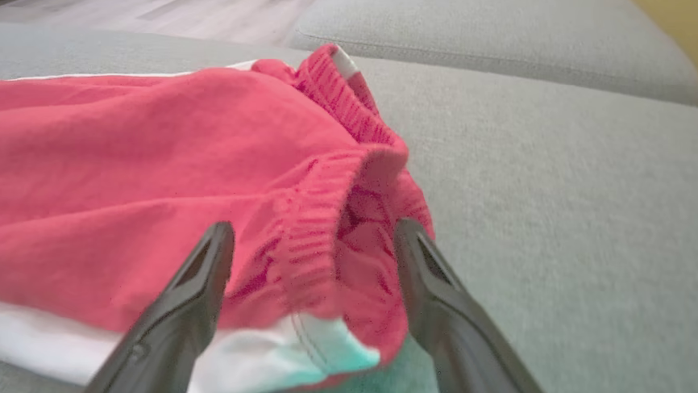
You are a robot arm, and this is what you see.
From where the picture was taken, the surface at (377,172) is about 15.7 cm away.
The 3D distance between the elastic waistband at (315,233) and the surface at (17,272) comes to 11.6 cm.
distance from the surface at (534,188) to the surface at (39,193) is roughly 24.1 cm
